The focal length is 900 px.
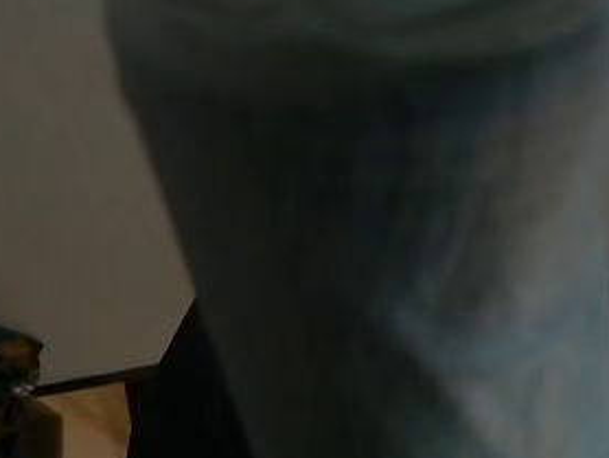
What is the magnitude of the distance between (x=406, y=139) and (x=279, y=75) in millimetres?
11

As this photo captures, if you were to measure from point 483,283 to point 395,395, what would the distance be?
0.036 ft

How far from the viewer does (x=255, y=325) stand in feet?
0.247

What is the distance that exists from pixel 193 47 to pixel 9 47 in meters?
0.324

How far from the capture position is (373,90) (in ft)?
0.221

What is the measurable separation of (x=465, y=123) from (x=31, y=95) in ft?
1.249

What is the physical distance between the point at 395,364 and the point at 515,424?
0.038ft

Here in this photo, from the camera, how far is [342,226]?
0.230 feet

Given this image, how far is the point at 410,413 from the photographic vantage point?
2.82 inches

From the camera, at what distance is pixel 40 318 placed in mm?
666

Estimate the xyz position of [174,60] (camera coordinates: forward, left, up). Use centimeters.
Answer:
(9.0, 1.4, 1.7)

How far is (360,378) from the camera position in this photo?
0.236ft

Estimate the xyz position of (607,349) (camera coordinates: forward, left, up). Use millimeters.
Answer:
(83, -27, -11)

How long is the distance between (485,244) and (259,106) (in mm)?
21

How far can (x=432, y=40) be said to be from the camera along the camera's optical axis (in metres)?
0.068

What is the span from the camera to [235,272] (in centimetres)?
7.5

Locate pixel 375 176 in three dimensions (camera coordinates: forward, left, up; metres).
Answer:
(0.069, -0.005, 0.004)

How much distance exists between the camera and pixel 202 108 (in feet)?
0.257
